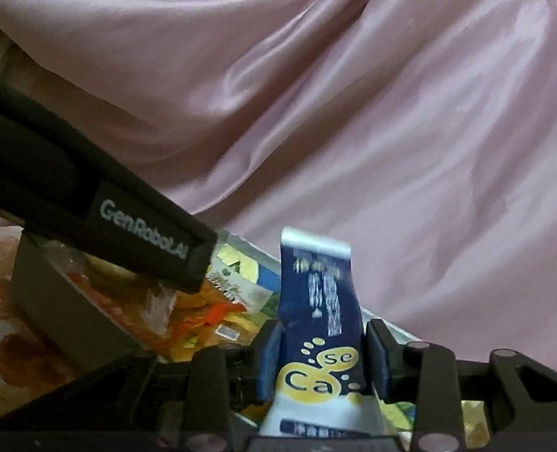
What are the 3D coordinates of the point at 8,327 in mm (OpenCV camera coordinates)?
(-132, 47, 154)

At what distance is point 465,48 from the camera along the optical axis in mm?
391

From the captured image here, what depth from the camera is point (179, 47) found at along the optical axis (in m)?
0.250

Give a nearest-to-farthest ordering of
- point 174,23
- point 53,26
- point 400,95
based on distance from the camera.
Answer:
1. point 53,26
2. point 174,23
3. point 400,95

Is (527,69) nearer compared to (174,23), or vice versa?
(174,23)

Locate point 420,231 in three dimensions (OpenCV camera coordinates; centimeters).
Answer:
(14.4, 0.5, 38.5)

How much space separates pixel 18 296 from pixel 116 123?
6.76 inches

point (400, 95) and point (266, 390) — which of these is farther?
point (400, 95)

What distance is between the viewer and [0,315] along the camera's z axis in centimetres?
15.7

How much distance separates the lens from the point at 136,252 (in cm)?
10.1

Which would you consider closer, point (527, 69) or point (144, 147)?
point (144, 147)

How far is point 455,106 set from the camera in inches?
15.24

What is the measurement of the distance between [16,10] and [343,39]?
0.840 feet

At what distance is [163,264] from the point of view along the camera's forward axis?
0.108 m

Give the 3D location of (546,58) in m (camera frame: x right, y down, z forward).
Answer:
(0.305, -0.200, 0.353)

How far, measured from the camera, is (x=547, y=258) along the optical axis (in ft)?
1.150

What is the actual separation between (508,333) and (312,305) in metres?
0.362

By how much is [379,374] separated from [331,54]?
0.281 m

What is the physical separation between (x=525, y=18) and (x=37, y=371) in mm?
572

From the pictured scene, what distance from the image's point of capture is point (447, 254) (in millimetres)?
377

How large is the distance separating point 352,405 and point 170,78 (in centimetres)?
24.2

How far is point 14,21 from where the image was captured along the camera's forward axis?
186mm

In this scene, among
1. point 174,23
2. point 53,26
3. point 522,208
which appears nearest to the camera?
point 53,26
